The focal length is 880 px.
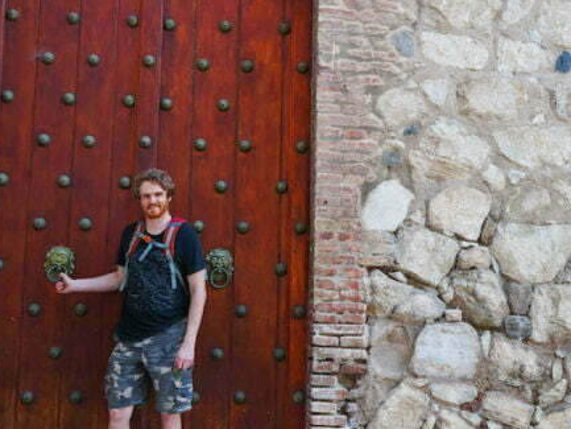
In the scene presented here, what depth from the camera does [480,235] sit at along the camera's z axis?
385 cm

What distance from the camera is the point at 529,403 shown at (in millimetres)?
3803

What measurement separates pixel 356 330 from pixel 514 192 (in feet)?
3.09

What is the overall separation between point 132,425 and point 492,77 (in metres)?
2.21

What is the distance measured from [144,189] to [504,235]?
1581 millimetres

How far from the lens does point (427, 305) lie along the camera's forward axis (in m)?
3.80

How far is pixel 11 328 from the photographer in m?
3.87

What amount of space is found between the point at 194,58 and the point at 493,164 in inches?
56.8

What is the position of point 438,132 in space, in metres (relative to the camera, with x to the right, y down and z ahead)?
(0.68, -0.36, 3.86)

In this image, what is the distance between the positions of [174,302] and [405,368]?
1031 millimetres

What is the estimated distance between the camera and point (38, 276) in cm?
389

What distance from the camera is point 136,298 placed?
11.6 ft

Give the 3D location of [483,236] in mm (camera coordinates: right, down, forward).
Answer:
(876, 98, 3858)

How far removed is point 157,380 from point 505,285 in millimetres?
1546

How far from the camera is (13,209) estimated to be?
390cm

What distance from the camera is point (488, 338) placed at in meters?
3.81

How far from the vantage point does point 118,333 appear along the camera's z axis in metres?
3.62

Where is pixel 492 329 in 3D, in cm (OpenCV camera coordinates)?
(90, 50, 382)
